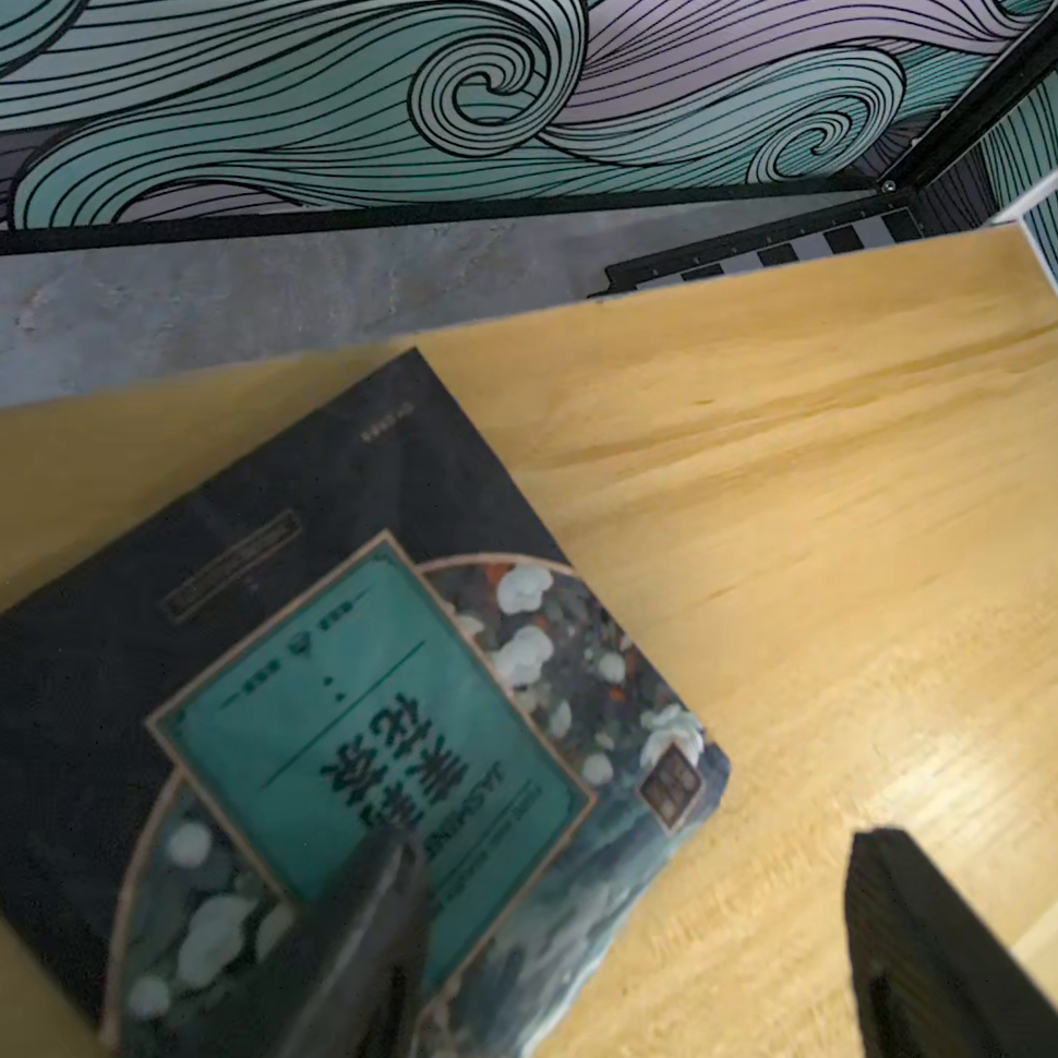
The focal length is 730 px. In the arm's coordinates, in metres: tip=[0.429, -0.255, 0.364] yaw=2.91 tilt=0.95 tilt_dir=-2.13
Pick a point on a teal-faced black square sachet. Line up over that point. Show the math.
Teal-faced black square sachet: pixel (328, 726)
Where the gripper would land: (593, 857)
Offset right in the picture: about -0.039 m
Offset up in the picture: about 0.017 m
Picture right, in the arm's axes = (cos(yaw), sin(yaw)) = (cos(2.91), sin(2.91)) = (-0.973, 0.230)
Picture up, in the arm's axes = (-sin(yaw), cos(yaw)) = (-0.230, -0.973)
Move = offset right * picture right + offset up * picture up = -0.039 * (-0.973, 0.230) + 0.017 * (-0.230, -0.973) = (0.034, -0.026) m
Target = tip + move = (0.429, -0.255) + (0.034, -0.026) = (0.463, -0.281) m
Distance to move = sqrt(0.034^2 + (-0.026)^2) = 0.043 m
Lined up already (within 0.02 m)? 0.043 >= 0.02, so no
